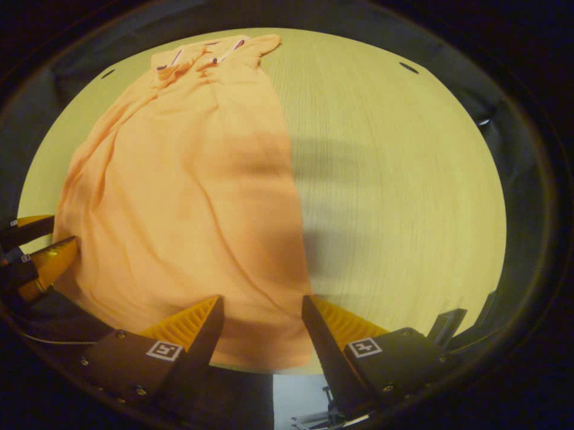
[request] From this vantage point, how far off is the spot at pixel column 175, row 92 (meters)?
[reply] 0.157 meters
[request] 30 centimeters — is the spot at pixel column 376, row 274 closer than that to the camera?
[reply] yes
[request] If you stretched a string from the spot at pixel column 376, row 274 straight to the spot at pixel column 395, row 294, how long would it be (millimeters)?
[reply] 33 millimeters
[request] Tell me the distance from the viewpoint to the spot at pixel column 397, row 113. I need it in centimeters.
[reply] 17.9 centimeters
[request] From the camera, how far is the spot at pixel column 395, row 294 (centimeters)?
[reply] 13.5 centimeters
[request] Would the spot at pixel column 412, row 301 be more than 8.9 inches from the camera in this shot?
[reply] no
